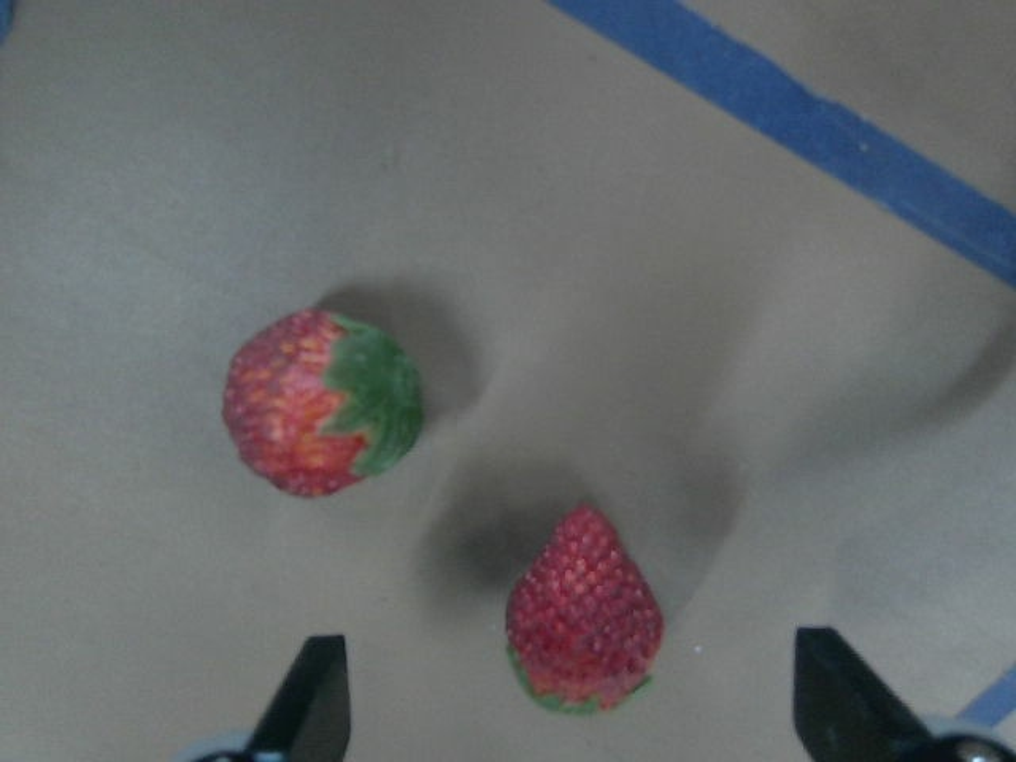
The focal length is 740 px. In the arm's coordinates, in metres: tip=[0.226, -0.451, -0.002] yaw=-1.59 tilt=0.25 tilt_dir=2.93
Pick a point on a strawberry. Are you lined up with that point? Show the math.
Strawberry: at (323, 411)
Spot straight below the gripper: (566, 648)
Gap right in the image ≈ -0.039 m
Gap up in the image ≈ 0.066 m
Image right, in the arm's axes = (cos(yaw), sin(yaw)) = (cos(-1.59), sin(-1.59)) = (-0.019, -1.000)
Image up, in the arm's axes = (-sin(yaw), cos(yaw)) = (1.000, -0.019)
Move = gap right × image right + gap up × image up = -0.039 × (-0.019, -1.000) + 0.066 × (1.000, -0.019) = (0.067, 0.038) m
New position = tip + move = (0.226, -0.451) + (0.067, 0.038) = (0.293, -0.413) m
Distance to move = √(0.067² + 0.038²) = 0.077 m
Lined up (within 0.02 m)? 0.077 ≥ 0.02, so no
